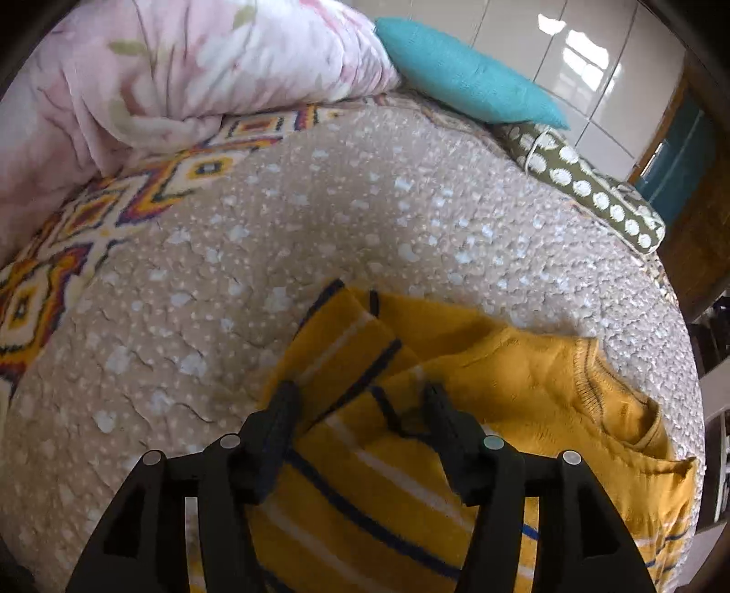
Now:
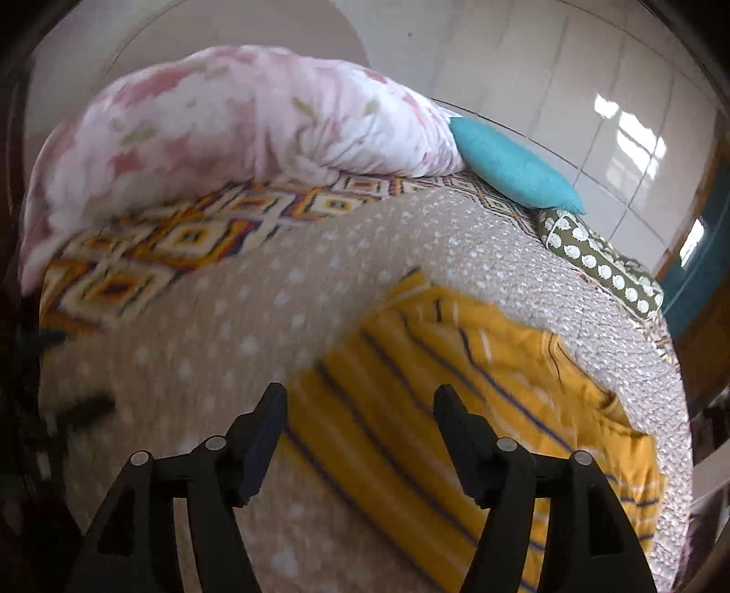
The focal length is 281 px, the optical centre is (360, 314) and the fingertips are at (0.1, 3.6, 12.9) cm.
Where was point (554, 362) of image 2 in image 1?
[593, 391]
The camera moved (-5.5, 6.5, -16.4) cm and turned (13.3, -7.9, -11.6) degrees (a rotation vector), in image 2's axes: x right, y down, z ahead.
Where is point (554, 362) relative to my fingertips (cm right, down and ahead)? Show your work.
Same point in image 1: (593, 391)
Lens distortion: too large to triangulate
Estimated depth ≈ 26.1 cm
Right of the camera ≈ 22.1 cm
Down from the camera ≈ 5.5 cm
From the fingertips = (right, down, depth) − fingertips = (22.1, 5.5, 26.1) − (0.1, 3.6, 12.9) = (22.0, 1.9, 13.2) cm
Would closing now pinch that exact spot? no
